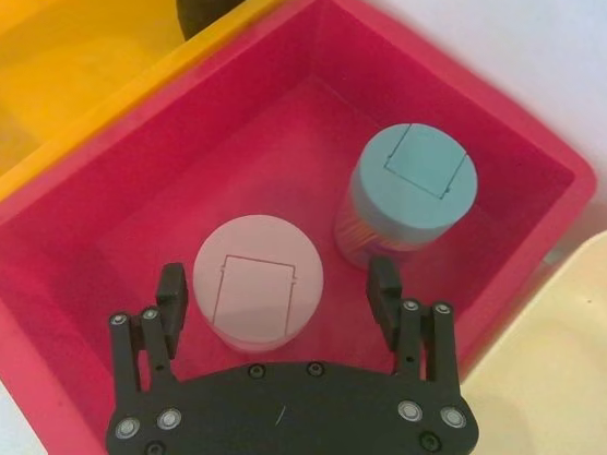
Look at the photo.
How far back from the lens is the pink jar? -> 15.9 cm
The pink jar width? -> 4.8 cm
